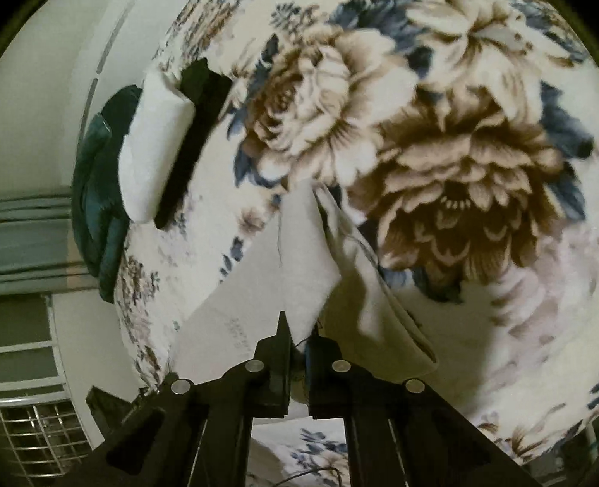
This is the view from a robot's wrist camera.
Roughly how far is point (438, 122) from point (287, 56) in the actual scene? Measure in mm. 207mm
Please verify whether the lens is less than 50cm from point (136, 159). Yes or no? Yes
